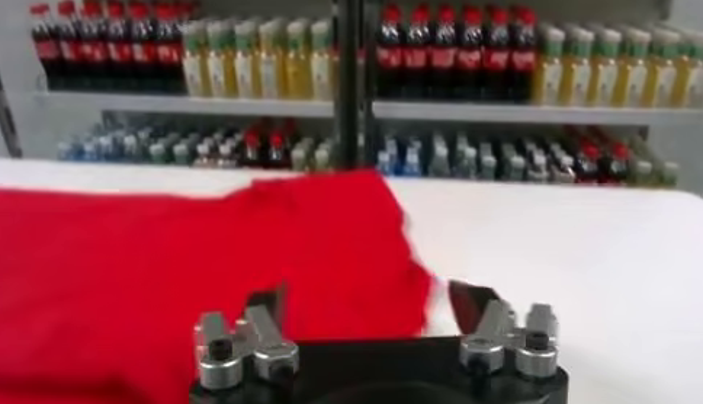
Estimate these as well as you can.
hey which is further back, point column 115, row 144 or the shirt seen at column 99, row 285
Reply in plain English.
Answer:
Seen from the camera, of point column 115, row 144 and the shirt seen at column 99, row 285 the further one is point column 115, row 144.
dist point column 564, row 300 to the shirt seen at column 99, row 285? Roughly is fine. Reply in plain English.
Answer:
Taking depth into account, point column 564, row 300 and the shirt seen at column 99, row 285 are 36 centimeters apart.
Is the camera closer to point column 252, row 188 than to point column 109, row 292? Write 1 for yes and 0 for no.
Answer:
0
